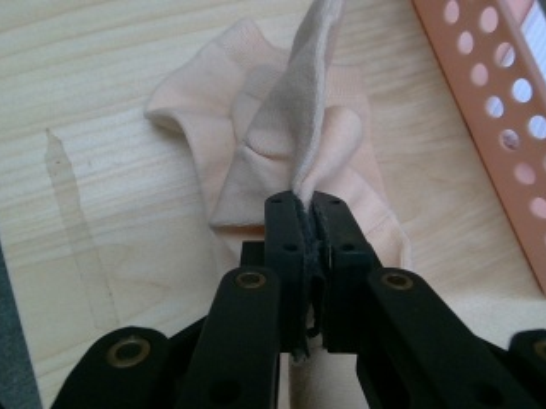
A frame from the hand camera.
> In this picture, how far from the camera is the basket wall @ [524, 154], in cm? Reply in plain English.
From the lens, the basket wall @ [524, 154] is about 14.7 centimeters away.
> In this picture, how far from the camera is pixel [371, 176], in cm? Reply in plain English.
From the lens, pixel [371, 176] is about 16.7 centimeters away.
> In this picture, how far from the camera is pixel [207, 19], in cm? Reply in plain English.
From the lens, pixel [207, 19] is about 17.3 centimeters away.
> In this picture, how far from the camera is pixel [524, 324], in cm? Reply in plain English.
From the lens, pixel [524, 324] is about 16.5 centimeters away.
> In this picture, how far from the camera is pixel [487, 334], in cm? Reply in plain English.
From the lens, pixel [487, 334] is about 16.3 centimeters away.
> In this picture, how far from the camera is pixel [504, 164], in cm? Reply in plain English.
From the lens, pixel [504, 164] is about 16.0 centimeters away.
